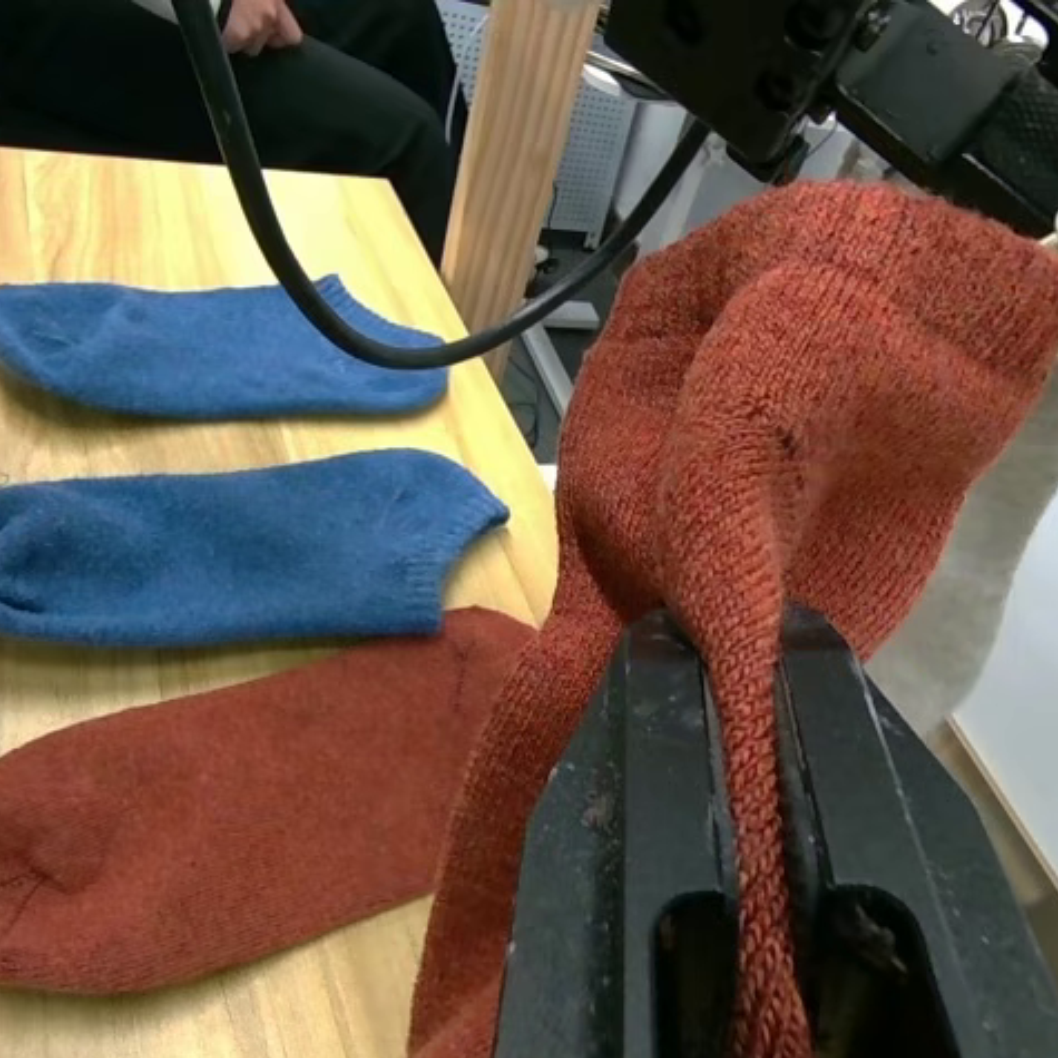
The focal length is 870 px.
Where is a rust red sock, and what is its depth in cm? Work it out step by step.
Pixel: (188, 836)
Opposite edges: (203, 694), (279, 948)
Size in the image = √((279 - 203)² + (948 - 694)²) = 265 px
Real size ≈ 8.2 cm
Distance = focal length × real size / size in the image = 870 × 8.2 / 265 = 26.9 cm
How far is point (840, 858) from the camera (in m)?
0.06
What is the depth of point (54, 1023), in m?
0.22
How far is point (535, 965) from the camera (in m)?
0.06
